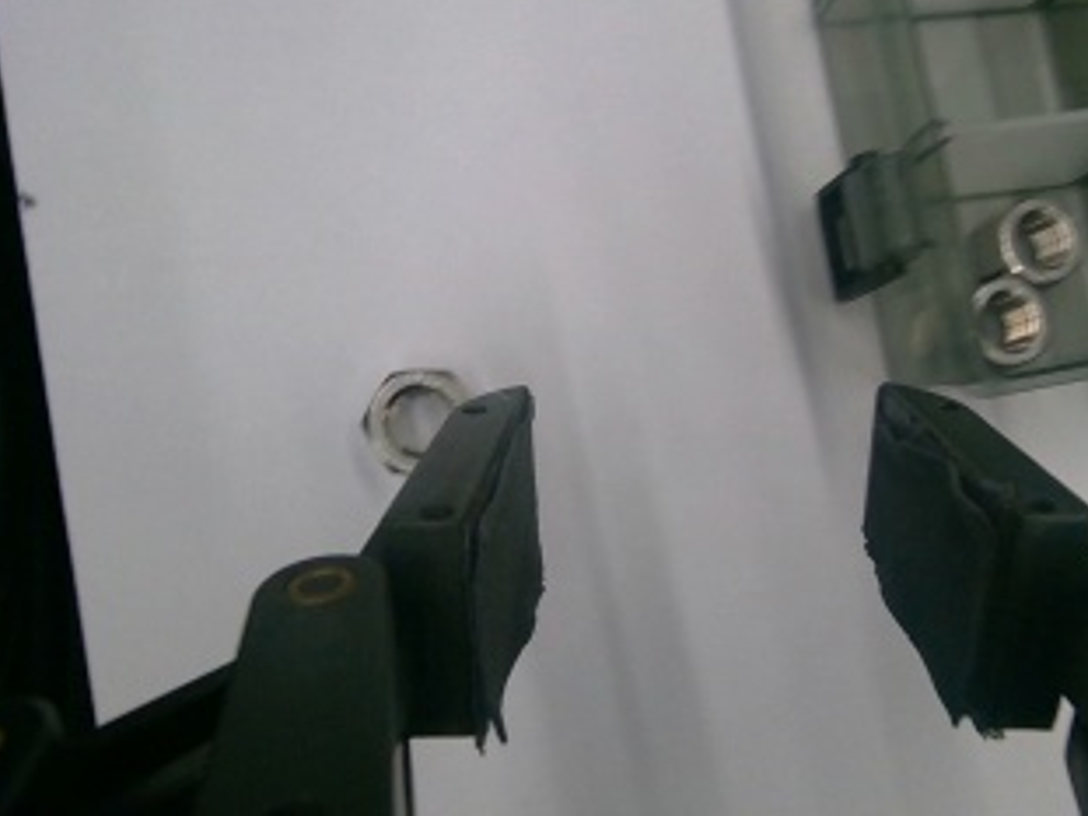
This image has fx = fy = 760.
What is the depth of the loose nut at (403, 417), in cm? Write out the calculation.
Actual size ~ 2.1 cm
Edges: (376, 451), (442, 370)
Size in pixels = sqrt((442 - 376)**2 + (451 - 370)**2) = 104 px
Depth = focal length * actual size / size in pixels = 760 * 2.1 / 104 = 15.3 cm
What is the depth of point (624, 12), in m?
0.182
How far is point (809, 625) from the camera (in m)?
0.174
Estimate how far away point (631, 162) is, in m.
0.178
